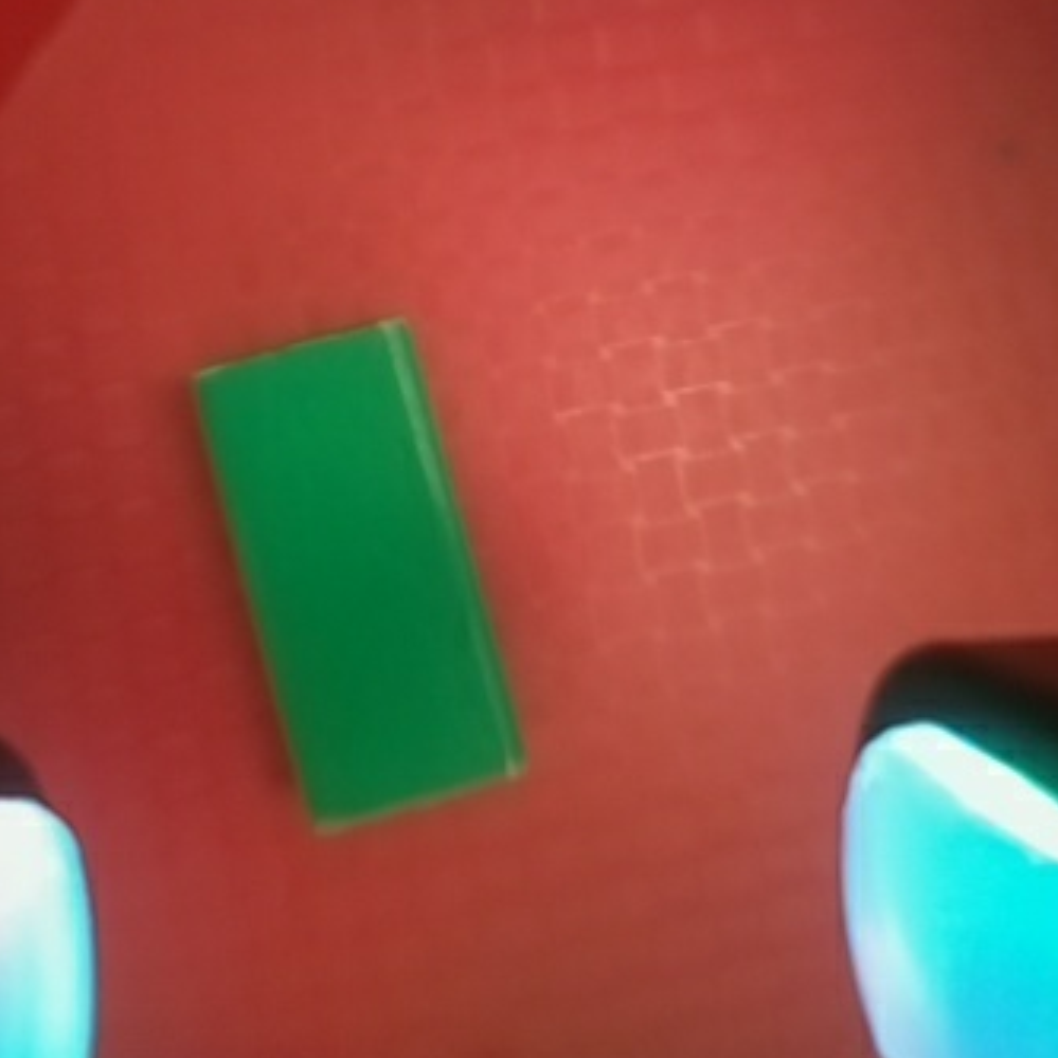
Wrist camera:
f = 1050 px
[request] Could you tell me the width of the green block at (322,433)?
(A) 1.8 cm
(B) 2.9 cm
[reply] B
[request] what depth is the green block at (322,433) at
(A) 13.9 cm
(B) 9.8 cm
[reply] A
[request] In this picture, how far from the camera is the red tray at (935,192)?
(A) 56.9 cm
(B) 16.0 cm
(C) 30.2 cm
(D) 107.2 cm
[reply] B
